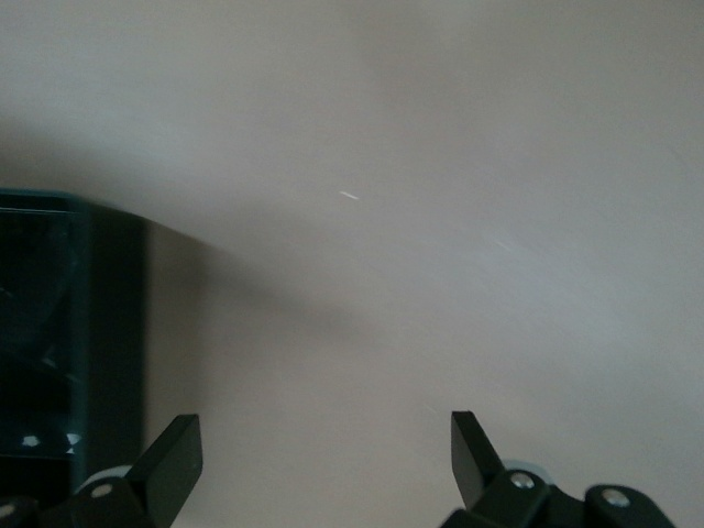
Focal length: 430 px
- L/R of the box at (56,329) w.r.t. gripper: Left.
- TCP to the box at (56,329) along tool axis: 191 millimeters.
